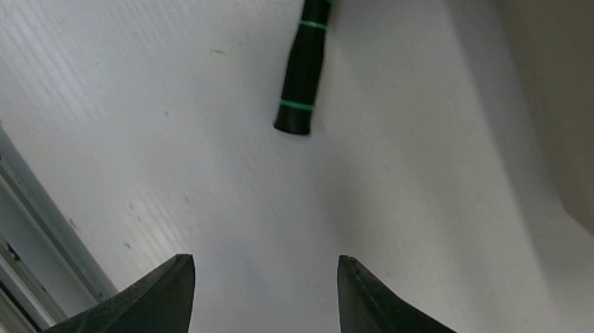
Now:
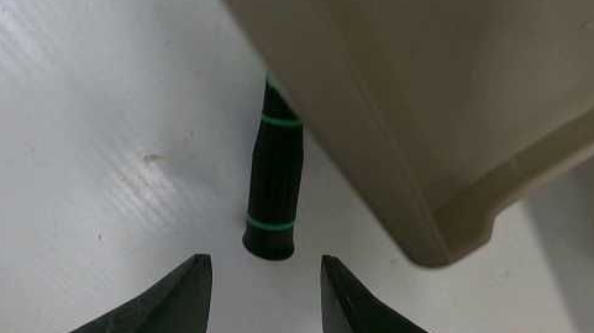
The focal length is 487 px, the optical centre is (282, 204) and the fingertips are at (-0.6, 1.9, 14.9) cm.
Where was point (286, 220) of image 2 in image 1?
[308, 102]
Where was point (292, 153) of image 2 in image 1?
[316, 52]
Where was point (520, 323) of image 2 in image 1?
[494, 256]
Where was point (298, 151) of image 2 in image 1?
[321, 51]
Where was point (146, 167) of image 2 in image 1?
[210, 59]
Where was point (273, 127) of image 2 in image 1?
[307, 28]
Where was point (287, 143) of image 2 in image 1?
[315, 41]
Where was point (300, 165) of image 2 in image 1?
[321, 62]
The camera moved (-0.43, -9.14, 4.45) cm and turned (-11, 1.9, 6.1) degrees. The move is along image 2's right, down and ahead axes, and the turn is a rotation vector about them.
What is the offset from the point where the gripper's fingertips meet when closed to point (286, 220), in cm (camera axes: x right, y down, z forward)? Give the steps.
In image 1: (308, 102)
Lens distortion: small
Without the rotation = (308, 102) rotated by (11, -1.9, -6.1) degrees = (276, -2)
Disparity in y = -2 - 220 = -222 px
Pixels from centre = -2 - 204 = -206 px
Depth = (focal length · move down - pixels from centre · move ahead) / disparity = (487 · (-9.14) - (-206) · 4.45) / (-222) = (-4451.18 - (-916.7)) / (-222) = -3534.48 / (-222) = 15.9 cm
Right of the camera = (x - centre x) · depth / focal length = (286 - 282) · 15.9 / 487 = 0.1 cm
Down from the camera = (y - centre y) · depth / focal length = (220 - 204) · 15.9 / 487 = 0.5 cm
From the fingertips = (right, down, depth) - fingertips = (0.1, 0.5, 15.9) - (-0.6, 1.9, 14.9) = (0.7, -1.4, 1.0) cm
Would the fingertips close on that exact spot? no
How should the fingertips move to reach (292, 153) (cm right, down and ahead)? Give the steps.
In image 1: (316, 52)
Lens distortion: small
Without the rotation = (316, 52) rotated by (11, -1.9, -6.1) degrees = (279, -60)
Disparity in y = -60 - 153 = -213 px
Pixels from centre = -60 - 204 = -264 px
Depth = (focal length · move down - pixels from centre · move ahead) / disparity = (487 · (-9.14) - (-264) · 4.45) / (-213) = (-4451.18 - (-1174.8)) / (-213) = -3276.38 / (-213) = 15.4 cm
Right of the camera = (x - centre x) · depth / focal length = (292 - 282) · 15.4 / 487 = 0.3 cm
Down from the camera = (y - centre y) · depth / focal length = (153 - 204) · 15.4 / 487 = -1.6 cm
From the fingertips = (right, down, depth) - fingertips = (0.3, -1.6, 15.4) - (-0.6, 1.9, 14.9) = (0.9, -3.5, 0.5) cm
Would the fingertips close on that exact spot? no
